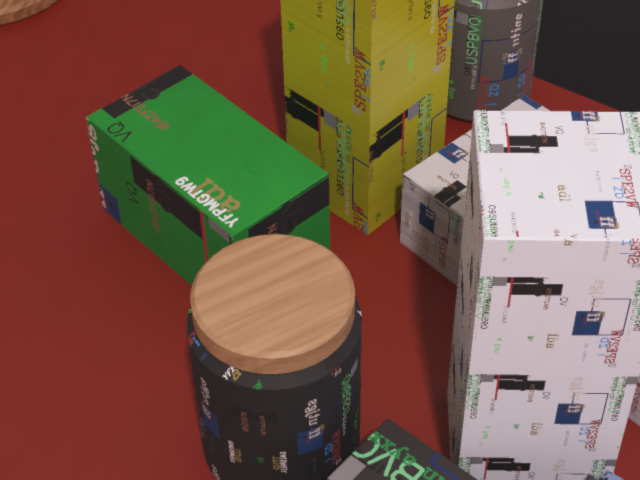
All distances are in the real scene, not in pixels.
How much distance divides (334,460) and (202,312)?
10.9 cm

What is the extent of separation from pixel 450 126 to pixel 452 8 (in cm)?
13.7

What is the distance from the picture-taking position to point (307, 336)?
569mm

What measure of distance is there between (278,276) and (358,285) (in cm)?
16.1

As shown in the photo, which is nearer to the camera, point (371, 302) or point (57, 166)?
point (371, 302)

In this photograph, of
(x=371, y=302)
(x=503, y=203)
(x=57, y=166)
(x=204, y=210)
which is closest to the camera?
(x=503, y=203)

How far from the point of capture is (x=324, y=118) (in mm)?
739

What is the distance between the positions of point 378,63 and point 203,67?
22.8cm

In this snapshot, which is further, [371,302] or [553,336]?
[371,302]

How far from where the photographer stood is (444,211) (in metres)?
0.717

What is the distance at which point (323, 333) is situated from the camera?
570mm

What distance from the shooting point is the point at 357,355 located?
600 millimetres

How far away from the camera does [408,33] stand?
694mm

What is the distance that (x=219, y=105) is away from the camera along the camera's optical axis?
2.438 feet

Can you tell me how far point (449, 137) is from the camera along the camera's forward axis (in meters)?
0.834

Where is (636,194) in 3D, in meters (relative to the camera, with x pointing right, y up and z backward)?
(0.124, 0.018, -0.515)

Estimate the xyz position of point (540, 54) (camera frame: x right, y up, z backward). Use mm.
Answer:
(223, 187, -1325)

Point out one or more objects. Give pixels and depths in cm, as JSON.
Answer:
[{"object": "jar", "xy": [276, 359], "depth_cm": 56.4}]
